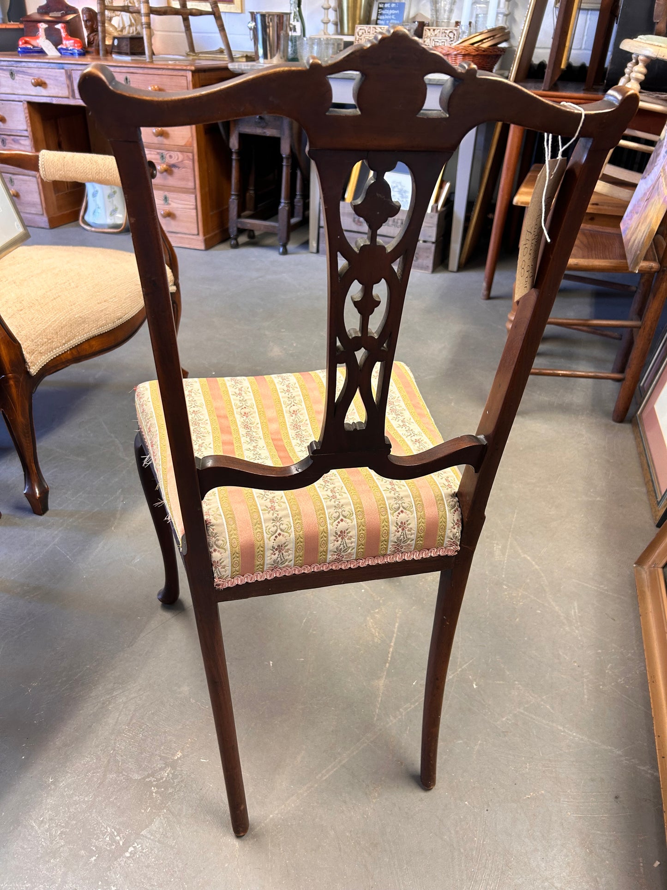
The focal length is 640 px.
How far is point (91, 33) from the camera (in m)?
3.336
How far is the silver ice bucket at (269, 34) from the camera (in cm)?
295.7
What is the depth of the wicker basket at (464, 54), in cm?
266.8
